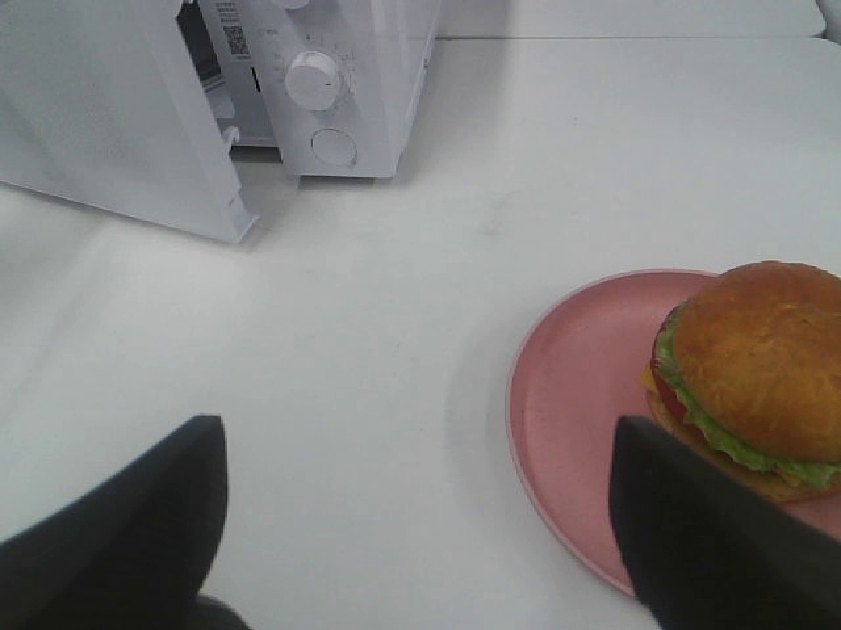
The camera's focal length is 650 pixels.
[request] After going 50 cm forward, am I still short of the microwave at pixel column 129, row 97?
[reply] No.
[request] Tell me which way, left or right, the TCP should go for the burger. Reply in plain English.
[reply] Right, no doubt.
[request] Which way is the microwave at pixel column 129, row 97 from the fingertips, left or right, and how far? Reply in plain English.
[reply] About 17.1 cm to the left, I think.
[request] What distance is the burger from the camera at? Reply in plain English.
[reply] The camera is 29.3 cm from the burger.
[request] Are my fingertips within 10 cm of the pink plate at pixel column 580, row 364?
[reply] No.
